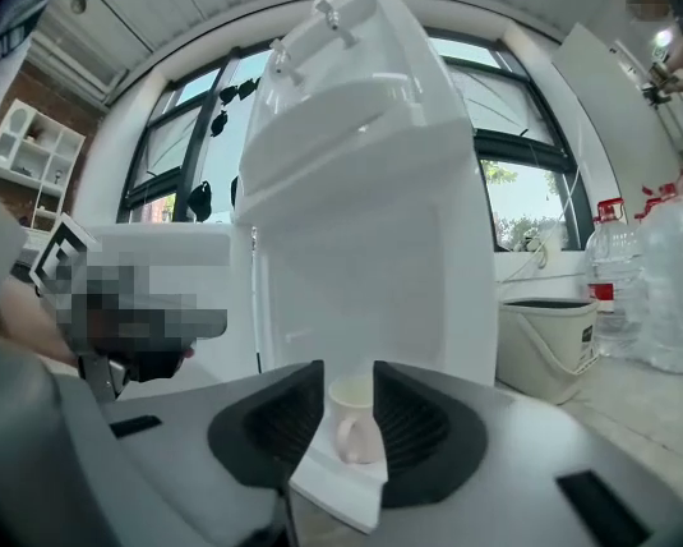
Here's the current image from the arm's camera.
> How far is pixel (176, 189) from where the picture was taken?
102.1 cm.
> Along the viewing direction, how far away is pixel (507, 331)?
40.0 cm.
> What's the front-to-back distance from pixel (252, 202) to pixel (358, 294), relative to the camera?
12.6 cm.
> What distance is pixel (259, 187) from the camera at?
20.4 cm.
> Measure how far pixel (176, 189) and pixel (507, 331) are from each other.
182.7 cm.
